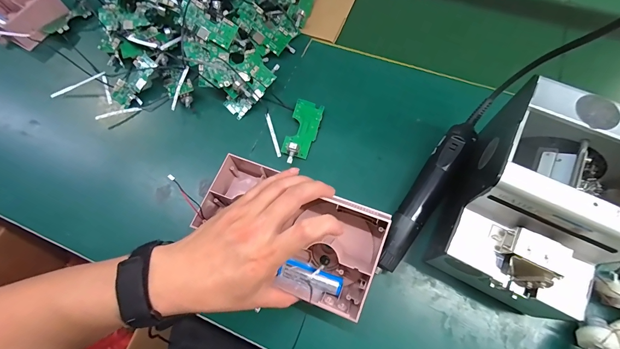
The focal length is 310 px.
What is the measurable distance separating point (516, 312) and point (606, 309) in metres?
0.093

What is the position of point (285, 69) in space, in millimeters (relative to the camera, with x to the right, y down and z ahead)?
(-38, -165, 482)

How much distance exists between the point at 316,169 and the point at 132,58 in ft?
1.119

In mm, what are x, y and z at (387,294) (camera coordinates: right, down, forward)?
(92, 142, 362)

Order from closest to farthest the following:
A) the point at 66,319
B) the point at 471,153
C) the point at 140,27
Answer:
the point at 66,319 → the point at 471,153 → the point at 140,27

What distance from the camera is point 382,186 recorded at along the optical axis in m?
0.408

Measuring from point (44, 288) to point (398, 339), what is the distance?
348mm

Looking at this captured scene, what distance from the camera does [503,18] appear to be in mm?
464

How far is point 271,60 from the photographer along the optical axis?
48.5 centimetres

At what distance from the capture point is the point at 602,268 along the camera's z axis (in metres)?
0.360

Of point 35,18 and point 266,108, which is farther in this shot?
point 35,18

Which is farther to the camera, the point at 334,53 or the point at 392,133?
the point at 334,53

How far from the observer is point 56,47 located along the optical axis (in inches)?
20.56

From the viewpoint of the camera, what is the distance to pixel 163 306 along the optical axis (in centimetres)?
24.3

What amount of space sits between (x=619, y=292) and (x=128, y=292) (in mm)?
470

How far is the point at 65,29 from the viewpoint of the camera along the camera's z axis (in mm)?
516

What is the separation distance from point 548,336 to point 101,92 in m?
0.685

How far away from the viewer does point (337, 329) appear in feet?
1.145

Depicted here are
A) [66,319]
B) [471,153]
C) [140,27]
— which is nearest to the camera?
[66,319]

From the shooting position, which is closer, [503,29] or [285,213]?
[285,213]

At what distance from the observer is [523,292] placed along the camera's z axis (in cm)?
28.7

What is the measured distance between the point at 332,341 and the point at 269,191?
196 mm

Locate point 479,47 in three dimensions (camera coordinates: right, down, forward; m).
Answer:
(0.260, -0.194, 0.468)
